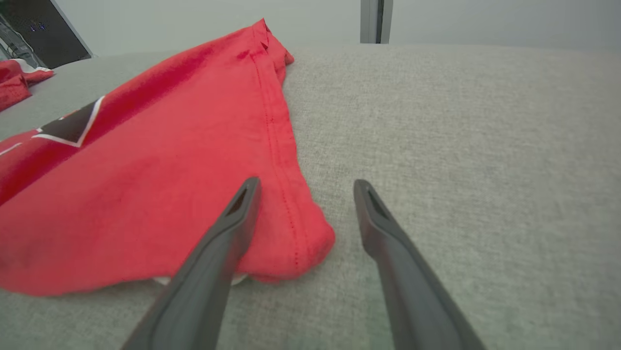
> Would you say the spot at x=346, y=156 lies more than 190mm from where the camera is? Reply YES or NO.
NO
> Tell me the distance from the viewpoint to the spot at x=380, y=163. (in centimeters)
13.3
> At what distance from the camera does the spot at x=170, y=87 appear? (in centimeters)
21.7
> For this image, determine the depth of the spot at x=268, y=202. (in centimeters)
11.6
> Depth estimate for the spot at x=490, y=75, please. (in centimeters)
18.7
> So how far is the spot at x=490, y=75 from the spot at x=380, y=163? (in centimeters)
14.2
